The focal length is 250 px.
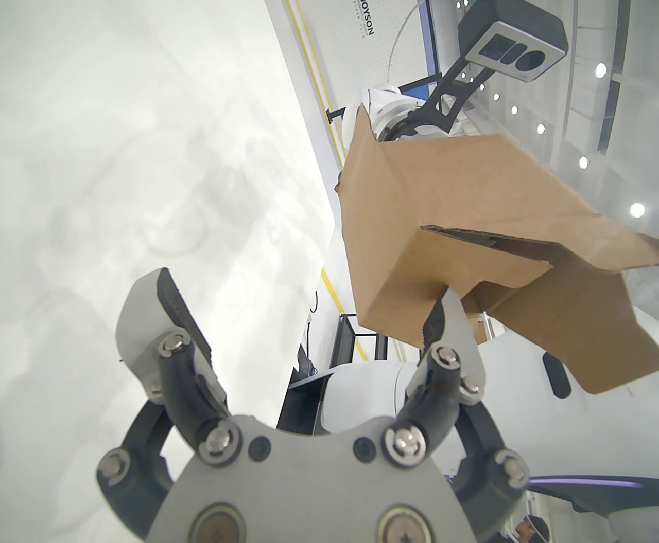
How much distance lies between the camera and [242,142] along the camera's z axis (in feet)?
1.215

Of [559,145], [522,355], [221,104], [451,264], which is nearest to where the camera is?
[451,264]

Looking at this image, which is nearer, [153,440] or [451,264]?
[153,440]

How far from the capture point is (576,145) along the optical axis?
138.03 inches

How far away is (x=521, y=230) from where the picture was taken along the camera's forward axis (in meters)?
0.098

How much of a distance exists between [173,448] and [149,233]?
20.3 centimetres

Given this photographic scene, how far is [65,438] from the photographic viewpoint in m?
0.149

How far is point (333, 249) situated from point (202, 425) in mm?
2449

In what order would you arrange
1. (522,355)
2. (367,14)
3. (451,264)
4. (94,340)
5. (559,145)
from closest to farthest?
(451,264), (94,340), (522,355), (367,14), (559,145)

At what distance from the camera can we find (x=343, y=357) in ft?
7.183

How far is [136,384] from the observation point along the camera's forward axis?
200 mm

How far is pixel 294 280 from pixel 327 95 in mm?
2931

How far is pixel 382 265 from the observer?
126 millimetres

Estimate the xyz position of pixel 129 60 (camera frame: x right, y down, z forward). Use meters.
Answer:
(-0.175, -0.204, 0.212)

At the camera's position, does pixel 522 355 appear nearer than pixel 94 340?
No

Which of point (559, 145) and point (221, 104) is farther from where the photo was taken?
point (559, 145)

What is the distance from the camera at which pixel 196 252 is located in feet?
0.902

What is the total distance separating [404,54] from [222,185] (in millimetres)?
2875

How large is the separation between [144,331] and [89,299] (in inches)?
5.75

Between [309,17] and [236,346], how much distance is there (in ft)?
10.444

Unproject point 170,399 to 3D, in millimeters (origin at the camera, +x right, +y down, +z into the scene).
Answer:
(-41, 36, 69)

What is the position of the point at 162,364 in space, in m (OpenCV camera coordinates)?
(-0.047, 0.027, 0.075)

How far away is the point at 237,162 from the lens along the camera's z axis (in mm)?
353
